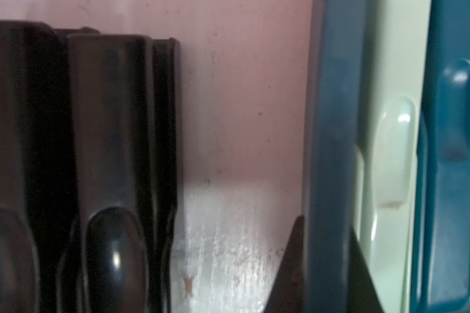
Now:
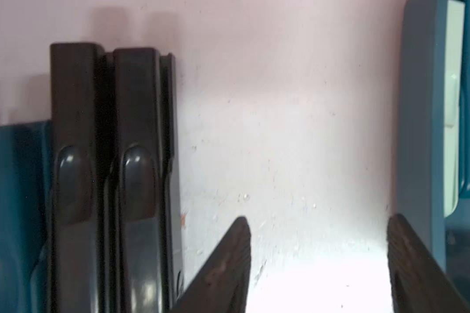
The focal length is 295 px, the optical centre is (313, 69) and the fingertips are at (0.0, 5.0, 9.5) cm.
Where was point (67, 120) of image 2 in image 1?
out of view
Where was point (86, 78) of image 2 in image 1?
[14, 84]
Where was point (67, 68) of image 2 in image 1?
out of view
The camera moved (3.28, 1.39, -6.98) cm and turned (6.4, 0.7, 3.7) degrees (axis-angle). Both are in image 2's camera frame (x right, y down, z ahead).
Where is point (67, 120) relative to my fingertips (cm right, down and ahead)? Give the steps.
In image 1: out of view, so can't triangulate
Depth ≈ 14.1 cm
Right of the camera = (x − centre x) × depth ÷ focal length = (67 − 313) × 14.1 ÷ 295 = -11.8 cm
Down from the camera = (y − centre y) × depth ÷ focal length = (120 − 69) × 14.1 ÷ 295 = 2.4 cm
From the fingertips = (right, down, depth) − fingertips = (-11.8, 2.4, 14.1) − (0.0, 5.0, 9.5) = (-11.8, -2.6, 4.6) cm
Between the fingers? no
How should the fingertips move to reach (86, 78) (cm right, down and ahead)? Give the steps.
In image 1: (14, 84)
Lens distortion: small
With the camera's turn undone = (14, 84) rotated by (-6.4, -0.7, -3.7) degrees = (4, 138)
Parallax in x = 4 − 86 = -82 px
Pixels from centre = 4 − 313 = -309 px
Depth = (focal length × move right − pixels from centre × move ahead) ÷ parallax = (295 × 3.28 − (-309) × (-6.98)) ÷ (-82) = (967.6 − 2156.82) ÷ (-82) = -1189.22 ÷ (-82) = 14.5 cm
Right of the camera = (x − centre x) × depth ÷ focal length = (86 − 313) × 14.5 ÷ 295 = -11.2 cm
Down from the camera = (y − centre y) × depth ÷ focal length = (78 − 69) × 14.5 ÷ 295 = 0.4 cm
From the fingertips = (right, down, depth) − fingertips = (-11.2, 0.4, 14.5) − (0.0, 5.0, 9.5) = (-11.2, -4.6, 5.0) cm
Between the fingers? no
